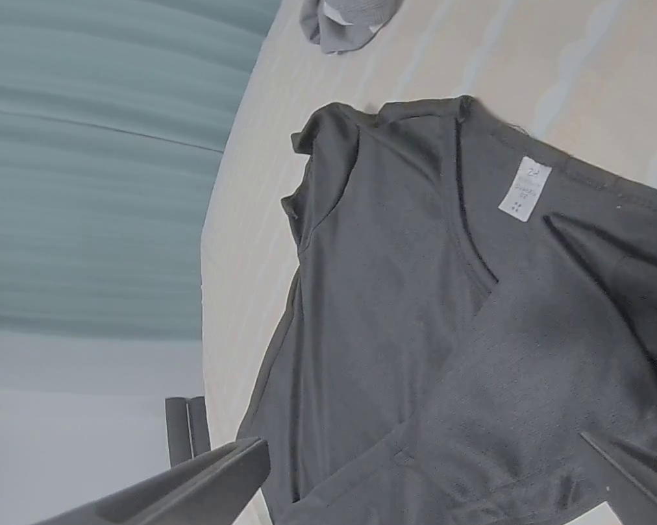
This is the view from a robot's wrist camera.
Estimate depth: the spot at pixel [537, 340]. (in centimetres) 13.2
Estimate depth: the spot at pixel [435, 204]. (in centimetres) 21.5
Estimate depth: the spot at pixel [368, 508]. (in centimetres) 23.3
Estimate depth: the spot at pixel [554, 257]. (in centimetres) 13.0
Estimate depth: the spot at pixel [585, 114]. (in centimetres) 12.6
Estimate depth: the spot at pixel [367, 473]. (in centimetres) 23.9
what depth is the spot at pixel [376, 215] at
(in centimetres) 27.5
